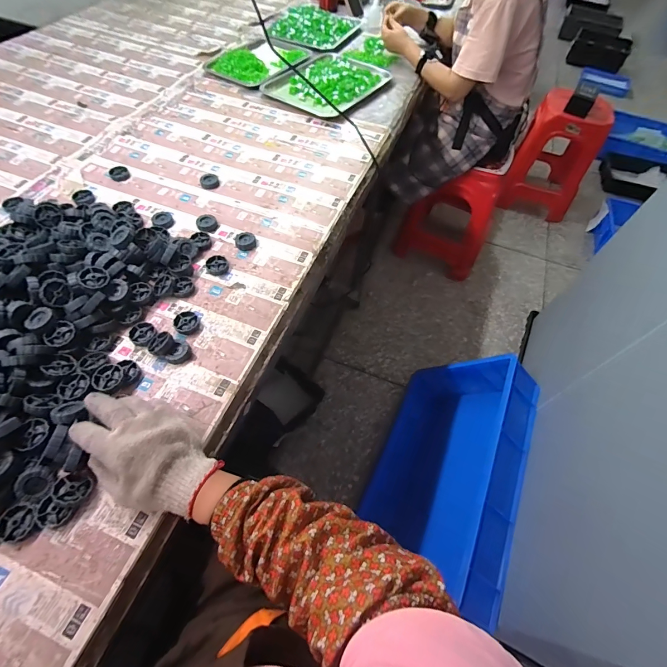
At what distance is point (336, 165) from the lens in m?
0.841

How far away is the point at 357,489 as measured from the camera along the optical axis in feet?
3.742

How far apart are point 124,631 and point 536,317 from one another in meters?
1.456

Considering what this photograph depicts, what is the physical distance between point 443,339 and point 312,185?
90.8 cm

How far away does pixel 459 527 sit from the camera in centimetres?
80.8

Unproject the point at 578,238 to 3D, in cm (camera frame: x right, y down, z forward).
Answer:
(133.9, -51.6, 194.9)

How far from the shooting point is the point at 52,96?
3.352 feet

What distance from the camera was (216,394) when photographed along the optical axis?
1.708 ft

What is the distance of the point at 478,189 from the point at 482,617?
1.342 metres

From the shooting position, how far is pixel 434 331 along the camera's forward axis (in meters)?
1.487

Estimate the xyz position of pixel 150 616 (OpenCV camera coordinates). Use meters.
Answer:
(-0.275, 0.426, 0.537)

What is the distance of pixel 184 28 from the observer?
1.288 meters

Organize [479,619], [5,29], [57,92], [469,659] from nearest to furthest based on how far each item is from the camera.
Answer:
[469,659] < [479,619] < [57,92] < [5,29]

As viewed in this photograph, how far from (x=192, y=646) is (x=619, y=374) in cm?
81.9

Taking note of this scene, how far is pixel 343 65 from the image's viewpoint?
110.2 cm

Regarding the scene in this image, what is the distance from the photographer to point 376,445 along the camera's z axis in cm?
121.5

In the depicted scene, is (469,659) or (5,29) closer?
(469,659)

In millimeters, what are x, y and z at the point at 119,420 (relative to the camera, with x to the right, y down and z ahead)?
(-254, 103, 422)

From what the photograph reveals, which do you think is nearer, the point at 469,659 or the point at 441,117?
the point at 469,659

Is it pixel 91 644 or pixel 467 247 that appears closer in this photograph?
pixel 91 644

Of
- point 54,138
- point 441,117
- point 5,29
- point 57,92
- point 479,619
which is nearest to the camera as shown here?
point 479,619

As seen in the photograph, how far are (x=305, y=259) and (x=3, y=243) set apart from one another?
534 mm

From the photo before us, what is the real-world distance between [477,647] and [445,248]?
151.9 cm
